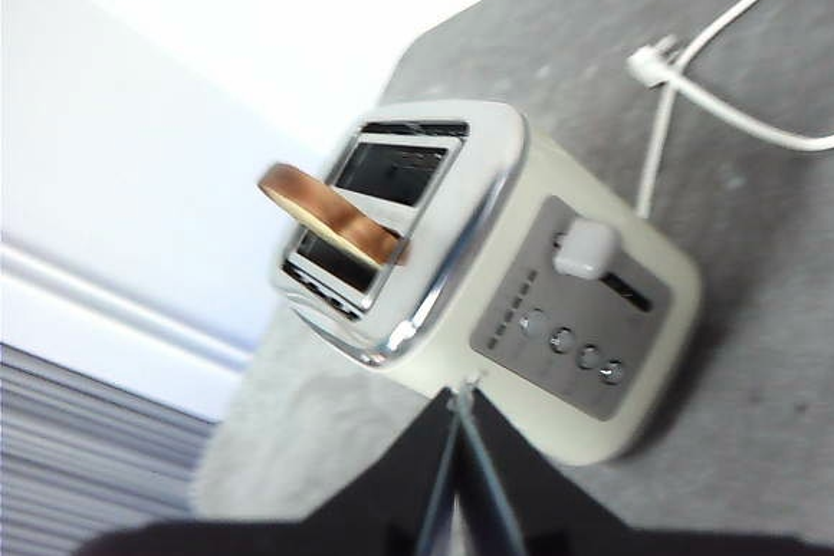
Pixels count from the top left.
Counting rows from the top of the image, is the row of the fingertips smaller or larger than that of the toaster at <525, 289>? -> The row number is larger for the fingertips.
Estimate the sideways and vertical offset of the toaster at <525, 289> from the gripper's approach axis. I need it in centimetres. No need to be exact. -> You'd move 3 centimetres right and 5 centimetres down.
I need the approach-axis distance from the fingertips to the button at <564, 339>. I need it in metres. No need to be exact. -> Close to 0.18 metres.
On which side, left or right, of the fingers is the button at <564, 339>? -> My answer: right.
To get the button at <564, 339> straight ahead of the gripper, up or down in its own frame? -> Go down.
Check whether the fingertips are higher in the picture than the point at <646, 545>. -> Yes.
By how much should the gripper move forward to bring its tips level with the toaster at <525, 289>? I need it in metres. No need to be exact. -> About 0.17 metres, forward only.
